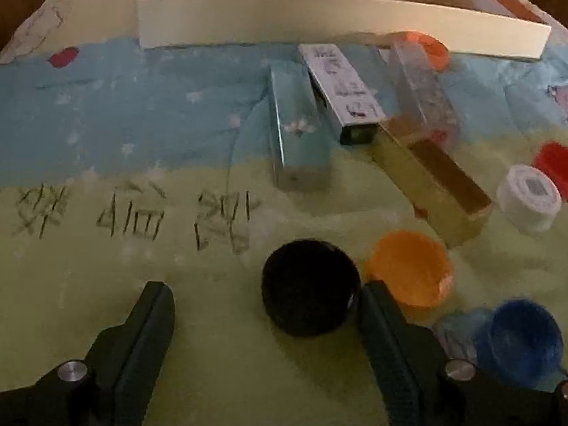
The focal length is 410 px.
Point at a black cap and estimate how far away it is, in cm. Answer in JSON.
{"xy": [310, 295], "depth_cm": 11.9}
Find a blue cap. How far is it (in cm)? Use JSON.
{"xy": [521, 338], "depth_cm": 11.4}
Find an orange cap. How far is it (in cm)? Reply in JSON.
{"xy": [411, 268], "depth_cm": 12.8}
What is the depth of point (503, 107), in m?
0.21
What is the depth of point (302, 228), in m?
0.15
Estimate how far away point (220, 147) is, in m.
0.18
